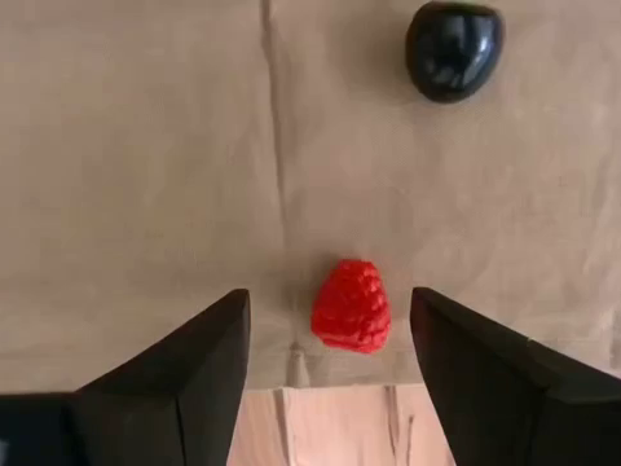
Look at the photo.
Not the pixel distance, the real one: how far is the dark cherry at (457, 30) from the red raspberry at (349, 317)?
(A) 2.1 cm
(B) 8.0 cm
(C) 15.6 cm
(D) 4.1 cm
(B)
